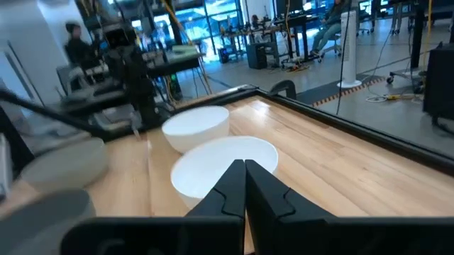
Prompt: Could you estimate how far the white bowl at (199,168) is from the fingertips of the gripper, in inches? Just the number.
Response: 11.3

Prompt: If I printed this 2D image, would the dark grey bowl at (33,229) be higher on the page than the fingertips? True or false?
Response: False.

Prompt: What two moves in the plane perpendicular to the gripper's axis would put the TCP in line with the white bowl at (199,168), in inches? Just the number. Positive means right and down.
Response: [-2.2, 5.6]

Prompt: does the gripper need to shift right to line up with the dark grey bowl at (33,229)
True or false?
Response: False.

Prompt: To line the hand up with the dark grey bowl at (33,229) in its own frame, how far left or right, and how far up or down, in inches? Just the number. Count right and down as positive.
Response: [-12.2, 8.5]

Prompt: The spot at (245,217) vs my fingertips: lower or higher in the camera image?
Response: Lower.

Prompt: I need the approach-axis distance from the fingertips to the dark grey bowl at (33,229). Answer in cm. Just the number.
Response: 18.1

